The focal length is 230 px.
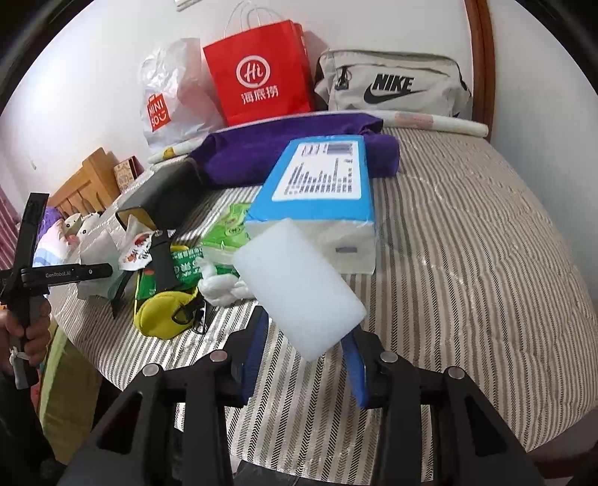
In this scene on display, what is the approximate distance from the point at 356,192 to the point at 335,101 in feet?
1.34

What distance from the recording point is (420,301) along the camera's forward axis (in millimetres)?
152

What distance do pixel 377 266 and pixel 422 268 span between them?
3.9 cm

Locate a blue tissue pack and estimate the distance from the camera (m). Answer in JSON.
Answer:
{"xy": [318, 194], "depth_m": 0.157}

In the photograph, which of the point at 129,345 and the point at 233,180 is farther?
the point at 233,180

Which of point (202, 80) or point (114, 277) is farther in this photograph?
point (202, 80)

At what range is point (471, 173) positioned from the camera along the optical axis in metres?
0.26

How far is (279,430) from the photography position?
4.38 inches

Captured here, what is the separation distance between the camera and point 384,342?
139mm

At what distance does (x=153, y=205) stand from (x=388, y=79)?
490mm

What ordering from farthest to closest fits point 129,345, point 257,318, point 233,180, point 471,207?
point 233,180 > point 471,207 > point 129,345 > point 257,318

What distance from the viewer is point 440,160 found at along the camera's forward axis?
289mm

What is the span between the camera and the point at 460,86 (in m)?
0.33

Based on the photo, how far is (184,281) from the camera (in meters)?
0.18

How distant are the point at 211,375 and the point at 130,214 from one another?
0.26 meters

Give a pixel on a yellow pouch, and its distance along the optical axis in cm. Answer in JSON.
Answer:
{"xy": [165, 310], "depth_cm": 15.8}

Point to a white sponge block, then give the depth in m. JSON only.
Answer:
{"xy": [299, 284], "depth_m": 0.093}

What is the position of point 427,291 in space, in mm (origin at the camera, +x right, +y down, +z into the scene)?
(94, 28, 156)

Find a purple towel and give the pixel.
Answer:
(280, 150)

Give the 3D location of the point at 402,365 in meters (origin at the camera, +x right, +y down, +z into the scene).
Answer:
(0.036, 0.040, 0.071)

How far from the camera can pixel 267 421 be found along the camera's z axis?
4.57 inches
